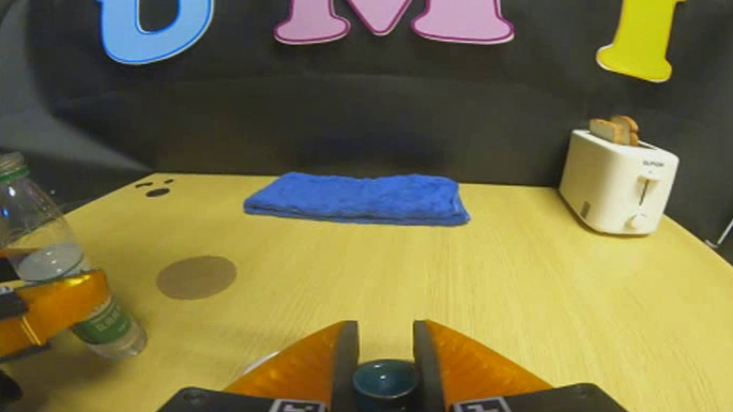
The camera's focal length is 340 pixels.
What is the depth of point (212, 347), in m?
0.26
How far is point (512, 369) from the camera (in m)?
0.09
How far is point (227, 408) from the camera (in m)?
0.06
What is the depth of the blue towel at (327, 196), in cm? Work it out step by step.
Real size ≈ 35.5 cm
Opposite edges: (252, 195), (460, 200)
Apparent size = √((460 − 252)² + (200 − 195)²) = 208 px
Depth = focal length × real size ÷ apparent size = 340 × 35.5 ÷ 208 = 58.0 cm
